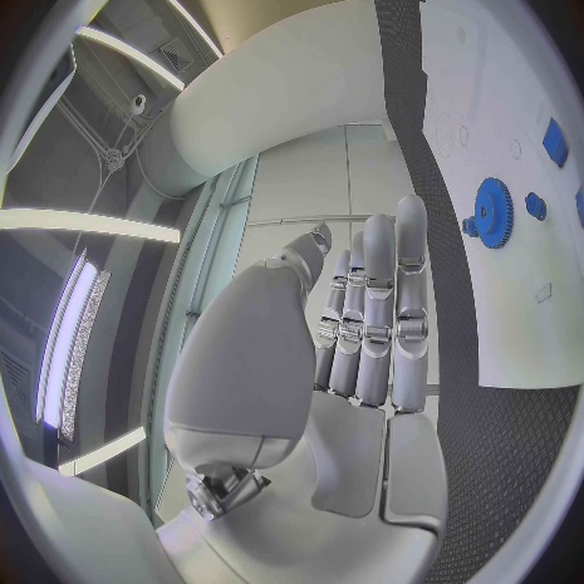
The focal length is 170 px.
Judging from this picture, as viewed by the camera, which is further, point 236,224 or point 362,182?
point 236,224

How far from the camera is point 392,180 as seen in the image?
42.42 inches

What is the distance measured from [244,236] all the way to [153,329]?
1097 mm

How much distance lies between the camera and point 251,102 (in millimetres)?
903

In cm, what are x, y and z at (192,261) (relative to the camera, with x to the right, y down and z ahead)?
(-112.8, -27.4, 175.1)

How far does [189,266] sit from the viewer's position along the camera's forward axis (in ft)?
5.575

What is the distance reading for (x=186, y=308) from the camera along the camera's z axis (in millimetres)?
1661

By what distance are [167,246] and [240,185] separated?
1130 mm

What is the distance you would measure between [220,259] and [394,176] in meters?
1.845

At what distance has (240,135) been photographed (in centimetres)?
113.9

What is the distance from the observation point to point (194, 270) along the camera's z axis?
1.771 meters

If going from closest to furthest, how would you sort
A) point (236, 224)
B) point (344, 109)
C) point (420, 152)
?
point (420, 152)
point (344, 109)
point (236, 224)

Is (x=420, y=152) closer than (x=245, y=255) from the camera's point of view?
Yes

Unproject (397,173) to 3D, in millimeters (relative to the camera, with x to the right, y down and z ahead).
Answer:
(825, -746, 1072)

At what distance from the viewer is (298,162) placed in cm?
149.1

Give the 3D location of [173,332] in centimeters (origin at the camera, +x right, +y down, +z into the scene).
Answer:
(-120.2, 32.6, 148.8)

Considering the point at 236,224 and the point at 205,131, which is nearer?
the point at 205,131

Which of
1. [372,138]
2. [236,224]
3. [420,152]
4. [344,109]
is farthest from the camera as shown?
[236,224]

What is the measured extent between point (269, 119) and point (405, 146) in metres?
1.097

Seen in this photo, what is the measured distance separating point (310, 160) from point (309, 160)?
1.4 centimetres

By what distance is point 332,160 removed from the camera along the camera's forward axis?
1.339 m

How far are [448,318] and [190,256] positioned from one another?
208.8cm

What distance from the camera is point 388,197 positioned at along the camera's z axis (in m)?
1.063
